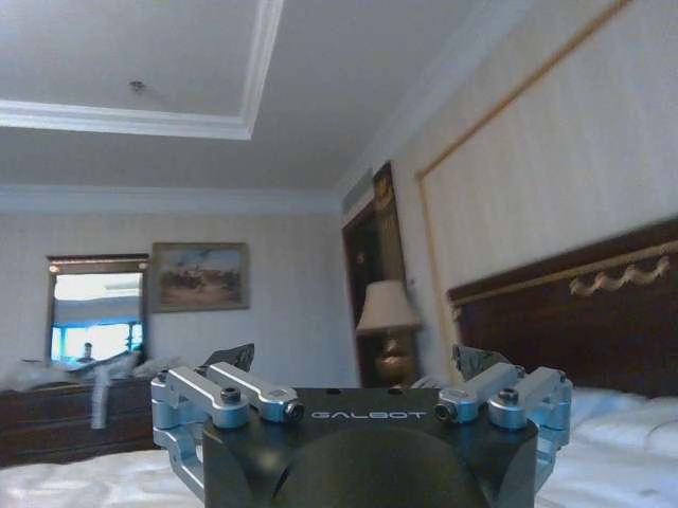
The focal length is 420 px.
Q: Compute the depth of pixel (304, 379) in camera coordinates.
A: It's roughly 372.7 cm from the lens.
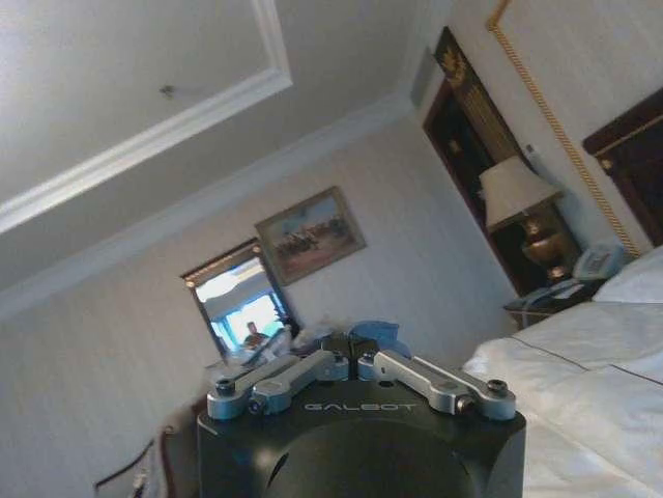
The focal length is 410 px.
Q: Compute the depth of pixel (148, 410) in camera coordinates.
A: It's roughly 349.0 cm from the lens.
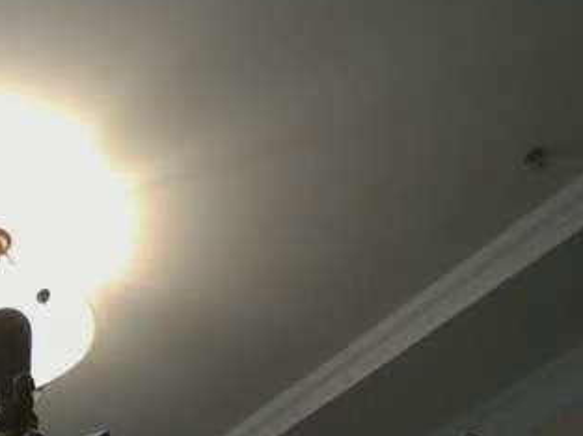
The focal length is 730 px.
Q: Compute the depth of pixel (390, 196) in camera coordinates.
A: It's roughly 256.8 cm from the lens.
